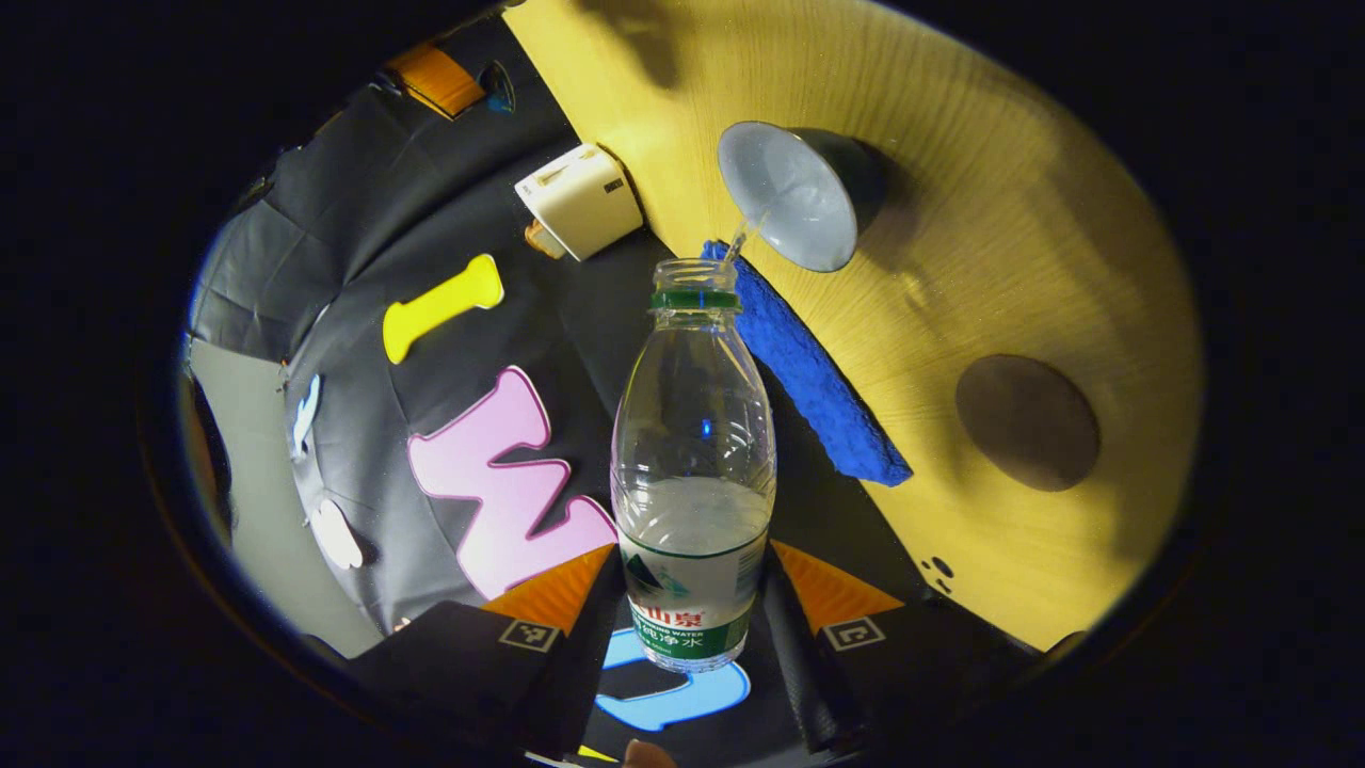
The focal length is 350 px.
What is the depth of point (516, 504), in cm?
46.6
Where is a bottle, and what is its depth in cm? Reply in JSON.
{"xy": [694, 451], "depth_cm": 9.9}
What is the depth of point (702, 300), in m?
0.104
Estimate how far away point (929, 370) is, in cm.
16.5
